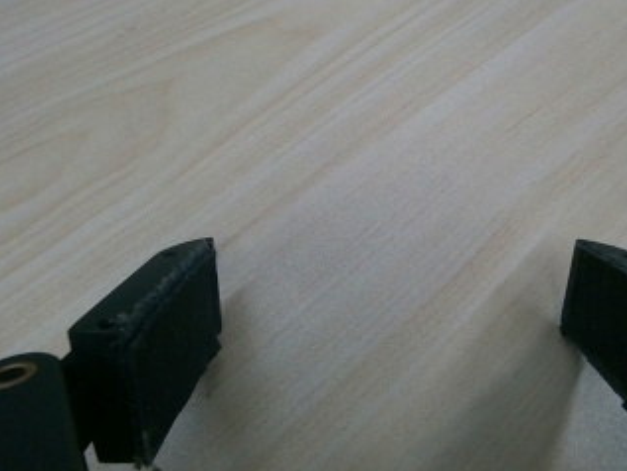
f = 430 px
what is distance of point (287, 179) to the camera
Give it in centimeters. about 12.6 cm
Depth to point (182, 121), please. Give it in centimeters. about 13.9 cm
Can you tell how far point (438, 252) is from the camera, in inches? about 4.4 in
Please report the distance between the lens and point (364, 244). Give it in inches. about 4.5 in
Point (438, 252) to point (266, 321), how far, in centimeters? about 4.8 cm
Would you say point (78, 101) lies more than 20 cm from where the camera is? no
